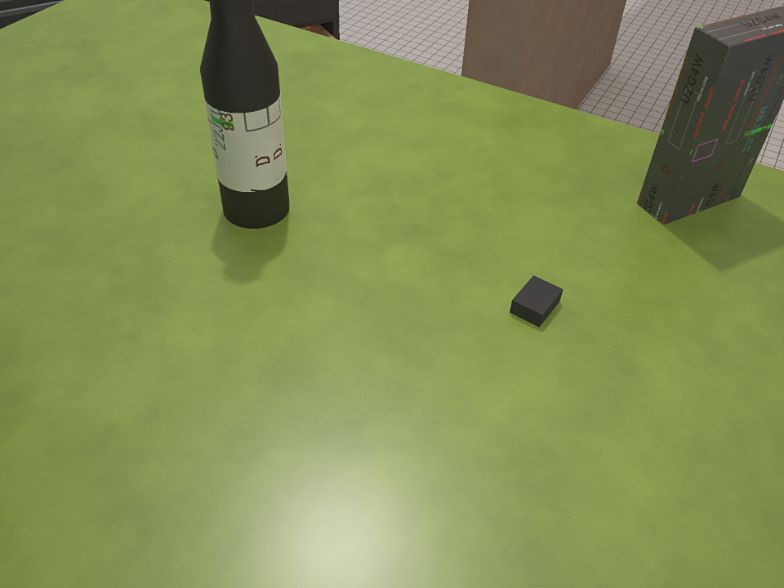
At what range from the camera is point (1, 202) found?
66.1 cm

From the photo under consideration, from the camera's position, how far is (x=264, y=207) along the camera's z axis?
63.3 cm

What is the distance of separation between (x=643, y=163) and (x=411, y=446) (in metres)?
0.42

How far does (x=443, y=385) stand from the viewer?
52.8cm

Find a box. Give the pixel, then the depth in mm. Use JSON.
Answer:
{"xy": [717, 116], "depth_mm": 597}

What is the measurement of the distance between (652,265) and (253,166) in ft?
1.14

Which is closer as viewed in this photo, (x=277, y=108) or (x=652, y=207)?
(x=277, y=108)

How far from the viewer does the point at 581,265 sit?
625mm

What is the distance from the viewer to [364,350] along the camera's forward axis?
54.9cm

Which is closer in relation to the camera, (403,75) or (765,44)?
(765,44)

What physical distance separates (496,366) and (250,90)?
278mm

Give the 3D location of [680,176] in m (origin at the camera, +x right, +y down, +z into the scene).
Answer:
(0.248, -0.101, 0.630)

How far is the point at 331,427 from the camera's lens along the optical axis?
1.636 feet

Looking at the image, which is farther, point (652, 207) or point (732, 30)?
point (652, 207)

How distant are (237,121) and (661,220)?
0.38 m

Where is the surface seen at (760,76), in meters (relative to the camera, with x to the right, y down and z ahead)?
(0.297, -0.175, 0.590)

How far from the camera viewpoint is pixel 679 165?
24.68 inches

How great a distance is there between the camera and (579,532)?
0.45 m
